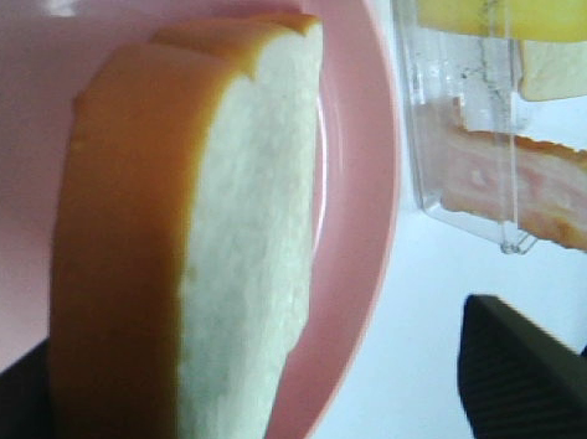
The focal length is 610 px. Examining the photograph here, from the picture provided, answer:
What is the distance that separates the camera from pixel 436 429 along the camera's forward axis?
1.218 ft

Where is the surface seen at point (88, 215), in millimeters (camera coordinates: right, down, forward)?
(-23, -1, 68)

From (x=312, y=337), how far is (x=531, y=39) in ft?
0.44

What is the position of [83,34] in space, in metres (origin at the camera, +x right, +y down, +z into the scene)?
(-0.054, -0.048, 0.156)

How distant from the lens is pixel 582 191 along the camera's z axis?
0.23 meters

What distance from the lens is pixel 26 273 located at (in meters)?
0.16

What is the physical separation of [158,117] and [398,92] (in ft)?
0.71

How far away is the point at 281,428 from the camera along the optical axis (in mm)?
223

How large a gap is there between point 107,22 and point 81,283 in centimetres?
11.2

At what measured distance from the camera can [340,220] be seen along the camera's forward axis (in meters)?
0.23

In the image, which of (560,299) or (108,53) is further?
(560,299)

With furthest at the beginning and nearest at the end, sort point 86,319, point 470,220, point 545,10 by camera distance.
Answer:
1. point 470,220
2. point 545,10
3. point 86,319

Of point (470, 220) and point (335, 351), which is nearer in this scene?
point (335, 351)

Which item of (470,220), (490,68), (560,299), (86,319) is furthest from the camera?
(560,299)

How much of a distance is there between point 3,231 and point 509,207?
0.19 m

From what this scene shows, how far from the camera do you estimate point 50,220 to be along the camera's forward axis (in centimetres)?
16.3

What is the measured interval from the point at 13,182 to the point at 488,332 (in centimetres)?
11.7

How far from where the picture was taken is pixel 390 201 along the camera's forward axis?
225 millimetres

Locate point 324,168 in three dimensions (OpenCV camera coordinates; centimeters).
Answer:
(1.1, -1.9, 22.5)

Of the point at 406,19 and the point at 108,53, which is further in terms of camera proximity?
the point at 406,19

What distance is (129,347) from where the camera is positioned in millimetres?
69

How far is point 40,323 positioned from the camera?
169mm
